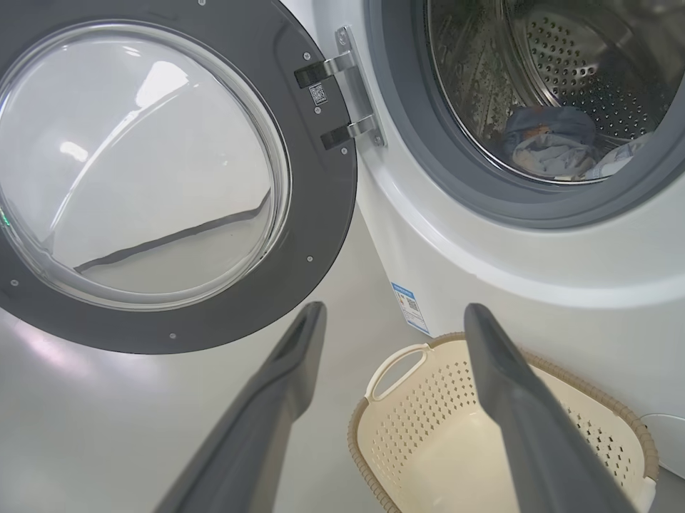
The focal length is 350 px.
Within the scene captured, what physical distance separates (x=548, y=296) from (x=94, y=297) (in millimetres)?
531

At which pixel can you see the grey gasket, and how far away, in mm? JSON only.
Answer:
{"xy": [450, 164], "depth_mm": 420}

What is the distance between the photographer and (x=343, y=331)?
0.843 meters

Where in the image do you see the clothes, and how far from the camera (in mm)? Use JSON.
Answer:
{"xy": [556, 146], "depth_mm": 510}

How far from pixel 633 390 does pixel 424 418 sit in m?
0.270

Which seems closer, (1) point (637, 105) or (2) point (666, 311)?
(2) point (666, 311)

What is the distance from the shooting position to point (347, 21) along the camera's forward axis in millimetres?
409

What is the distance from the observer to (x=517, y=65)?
610 mm

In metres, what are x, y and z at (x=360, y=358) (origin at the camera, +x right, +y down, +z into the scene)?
(0.038, 0.218, 0.735)

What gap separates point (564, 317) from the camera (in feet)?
1.114

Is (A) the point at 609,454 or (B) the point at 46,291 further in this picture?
(B) the point at 46,291

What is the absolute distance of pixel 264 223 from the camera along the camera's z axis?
47.0cm

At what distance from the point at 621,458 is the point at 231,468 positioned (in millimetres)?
433

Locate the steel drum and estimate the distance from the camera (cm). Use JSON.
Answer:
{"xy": [592, 85], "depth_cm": 53.1}

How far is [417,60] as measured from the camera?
1.404 feet

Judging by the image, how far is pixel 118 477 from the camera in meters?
0.683

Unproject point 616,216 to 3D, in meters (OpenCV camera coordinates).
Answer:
(0.227, -0.035, 0.265)

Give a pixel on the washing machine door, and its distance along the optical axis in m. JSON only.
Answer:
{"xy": [135, 171], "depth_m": 0.415}

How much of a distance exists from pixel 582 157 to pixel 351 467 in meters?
0.586

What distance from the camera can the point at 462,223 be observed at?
429mm

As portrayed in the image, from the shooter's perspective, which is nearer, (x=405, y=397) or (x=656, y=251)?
(x=656, y=251)
